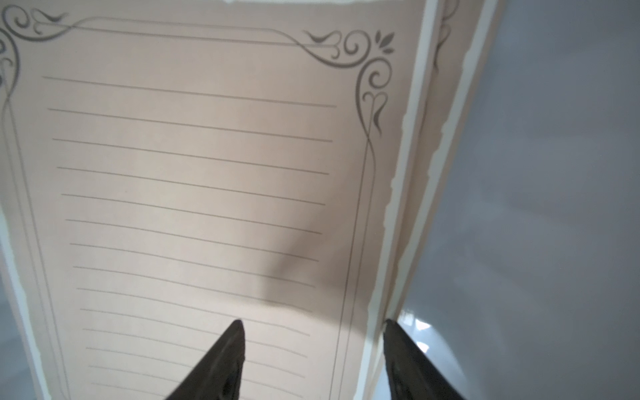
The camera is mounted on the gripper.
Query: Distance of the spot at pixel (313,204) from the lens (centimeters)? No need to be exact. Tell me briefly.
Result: Close to 9 cm.
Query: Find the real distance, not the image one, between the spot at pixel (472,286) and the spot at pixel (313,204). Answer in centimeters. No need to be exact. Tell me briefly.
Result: Around 7 cm.
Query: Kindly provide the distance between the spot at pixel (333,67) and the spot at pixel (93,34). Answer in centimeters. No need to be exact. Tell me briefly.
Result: 10 cm
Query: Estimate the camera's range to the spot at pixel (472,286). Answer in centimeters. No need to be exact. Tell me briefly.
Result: Maybe 9 cm.
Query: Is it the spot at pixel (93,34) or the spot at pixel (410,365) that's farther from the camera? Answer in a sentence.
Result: The spot at pixel (93,34) sits farther back.
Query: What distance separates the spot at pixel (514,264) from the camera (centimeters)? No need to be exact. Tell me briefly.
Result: Estimated at 8 cm.
